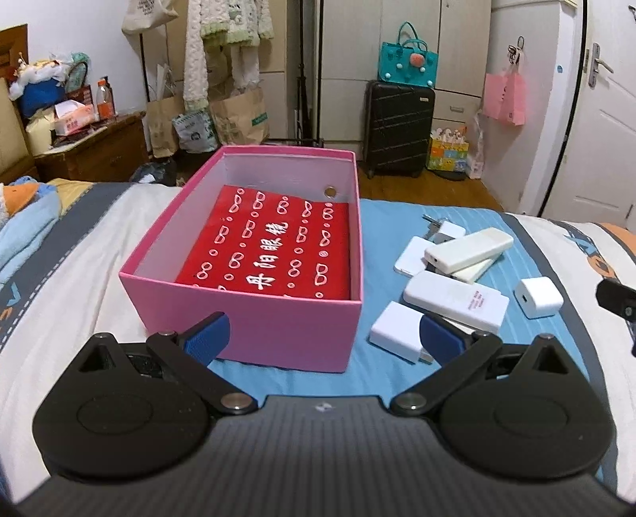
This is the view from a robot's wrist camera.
> Where along the depth axis is pixel (303, 247), counting from the camera?
A) 7.2 in
B) 14.7 in
B)
> Let me know the depth of pixel (389, 36).
A) 52.0 in
B) 115.2 in
C) 77.4 in
D) 171.3 in
A)
> the camera and pixel (76, 182) less than 40 in apart?
A) Yes
B) No
A)
> Is pixel (102, 281) nearer the camera than pixel (258, 11), or is it the reverse?
A) pixel (258, 11)
B) pixel (102, 281)
B)
> What's the camera depth reading for pixel (290, 44)?
A) 57.8 in
B) 114.5 in
A)
> What depth does the camera see pixel (494, 161) at?
A) 40.6 in
B) 27.5 in
C) 60.0 in
D) 88.6 in
C)
> How far is pixel (258, 11) to pixel (303, 247)?
A) 58.5 in
B) 213.8 in
C) 30.6 in
D) 111.9 in
A)
